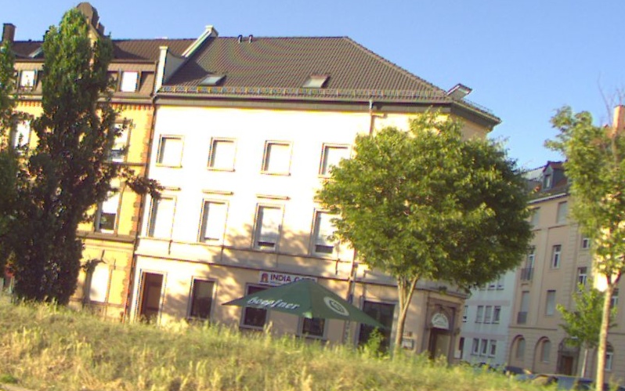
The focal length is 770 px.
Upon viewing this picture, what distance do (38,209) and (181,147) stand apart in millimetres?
14040

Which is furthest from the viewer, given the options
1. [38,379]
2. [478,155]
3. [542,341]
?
[542,341]

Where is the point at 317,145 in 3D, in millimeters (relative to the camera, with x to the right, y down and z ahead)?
(104, -2105, 35810)

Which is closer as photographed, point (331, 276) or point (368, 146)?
point (368, 146)

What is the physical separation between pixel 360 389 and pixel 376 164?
43.8ft

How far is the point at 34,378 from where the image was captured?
9.16 m

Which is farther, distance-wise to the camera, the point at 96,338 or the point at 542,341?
the point at 542,341

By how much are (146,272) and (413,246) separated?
1671 cm

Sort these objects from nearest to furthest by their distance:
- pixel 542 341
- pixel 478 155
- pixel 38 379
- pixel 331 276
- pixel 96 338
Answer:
pixel 38 379
pixel 96 338
pixel 478 155
pixel 331 276
pixel 542 341

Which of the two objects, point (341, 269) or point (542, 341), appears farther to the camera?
point (542, 341)

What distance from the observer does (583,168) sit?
14087 millimetres

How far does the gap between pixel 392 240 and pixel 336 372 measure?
1229 centimetres

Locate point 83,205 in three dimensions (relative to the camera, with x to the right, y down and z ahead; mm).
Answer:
(-7374, 250, 24353)

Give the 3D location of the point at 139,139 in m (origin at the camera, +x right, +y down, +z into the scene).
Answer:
(-8.47, -2.71, 37.71)

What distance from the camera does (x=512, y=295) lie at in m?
66.7

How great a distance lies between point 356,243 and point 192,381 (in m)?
14.7

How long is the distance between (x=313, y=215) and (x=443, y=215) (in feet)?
50.4

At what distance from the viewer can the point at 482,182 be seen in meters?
21.2

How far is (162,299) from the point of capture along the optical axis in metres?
36.0

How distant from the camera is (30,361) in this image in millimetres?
9502

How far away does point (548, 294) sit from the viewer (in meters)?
62.1

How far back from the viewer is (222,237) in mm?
35927

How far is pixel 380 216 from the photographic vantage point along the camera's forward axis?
21.9 m
